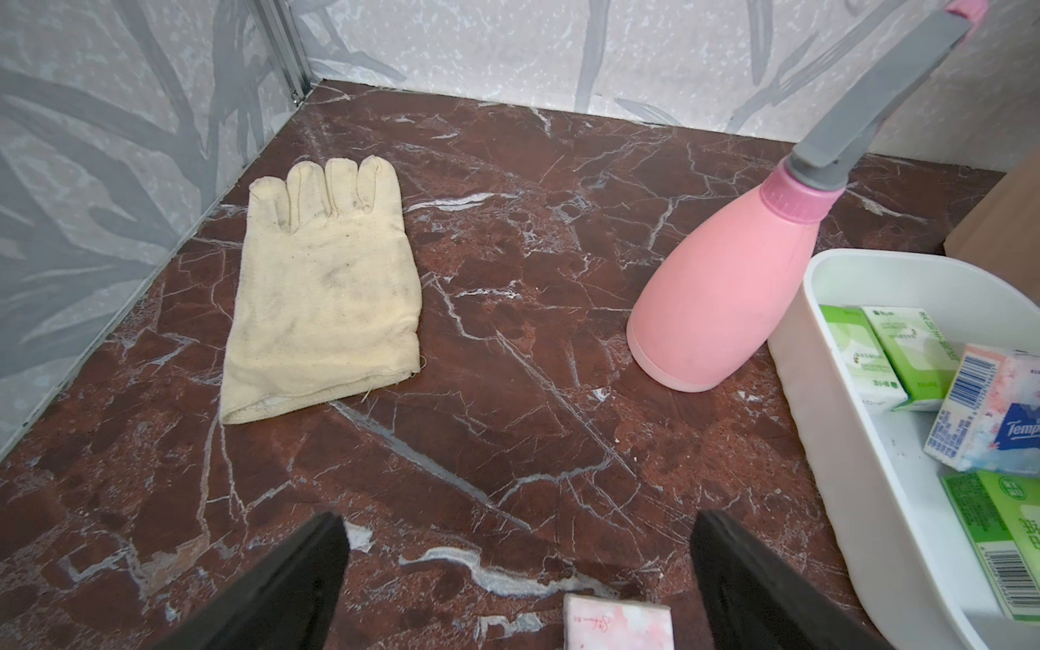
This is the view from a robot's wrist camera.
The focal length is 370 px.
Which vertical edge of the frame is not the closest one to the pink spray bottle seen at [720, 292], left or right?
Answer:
left
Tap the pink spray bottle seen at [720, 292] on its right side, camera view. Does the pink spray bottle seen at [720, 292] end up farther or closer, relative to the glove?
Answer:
closer
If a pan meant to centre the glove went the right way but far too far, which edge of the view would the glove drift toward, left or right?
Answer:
right
